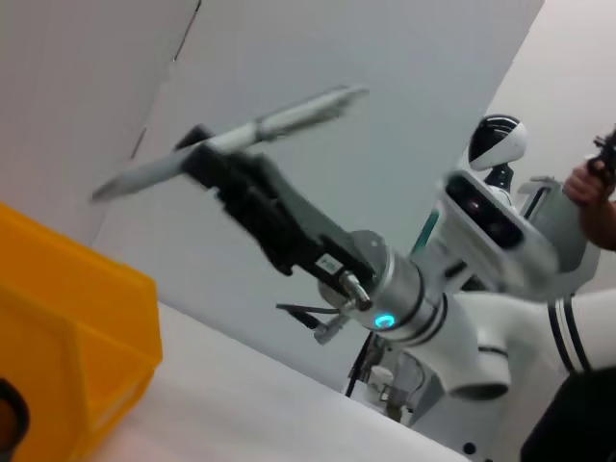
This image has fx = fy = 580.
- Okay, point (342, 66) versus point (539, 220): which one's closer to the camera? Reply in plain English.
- Out of point (342, 66) and point (539, 220), closest to the camera is point (342, 66).
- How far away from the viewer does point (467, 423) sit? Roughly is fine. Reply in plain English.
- The camera sees point (467, 423) at a depth of 203 cm.
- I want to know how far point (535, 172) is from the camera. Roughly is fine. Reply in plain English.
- Point (535, 172) sits 254 cm from the camera.
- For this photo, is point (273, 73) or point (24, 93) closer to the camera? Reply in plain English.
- Checking point (273, 73) against point (24, 93), the one with less depth is point (24, 93).
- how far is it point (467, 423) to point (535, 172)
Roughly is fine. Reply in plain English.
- distance from point (467, 423) to point (535, 172) is roughly 114 cm
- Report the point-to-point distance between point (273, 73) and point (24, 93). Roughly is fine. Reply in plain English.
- The straight-line distance between point (273, 73) and point (24, 93) is 33 cm.
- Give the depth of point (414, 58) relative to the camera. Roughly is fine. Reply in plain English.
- Point (414, 58) appears at a camera distance of 75 cm.
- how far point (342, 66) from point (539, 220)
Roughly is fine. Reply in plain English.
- The estimated distance from point (539, 220) to point (342, 66) is 141 cm.
